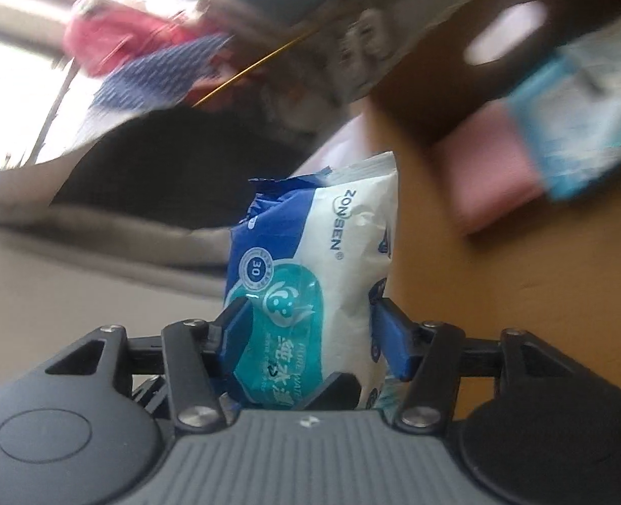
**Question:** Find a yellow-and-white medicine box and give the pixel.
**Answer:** I can't find the yellow-and-white medicine box in this picture.

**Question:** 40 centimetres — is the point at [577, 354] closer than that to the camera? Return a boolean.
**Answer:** true

